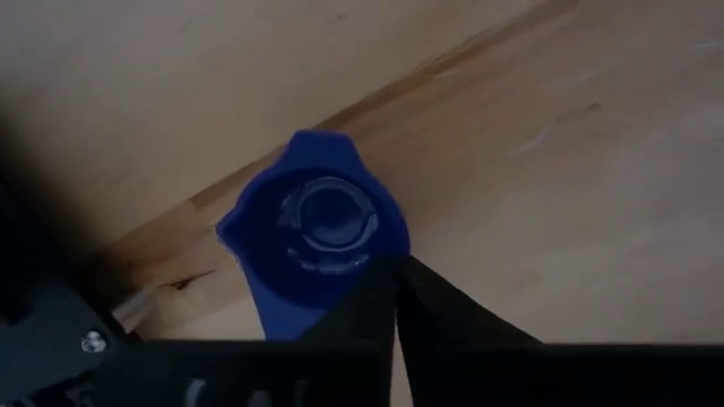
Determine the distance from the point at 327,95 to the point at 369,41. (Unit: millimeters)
~20 mm
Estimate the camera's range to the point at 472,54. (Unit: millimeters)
~103 mm
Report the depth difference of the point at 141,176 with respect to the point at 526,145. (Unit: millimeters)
~28 mm
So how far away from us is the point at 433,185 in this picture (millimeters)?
~120 mm
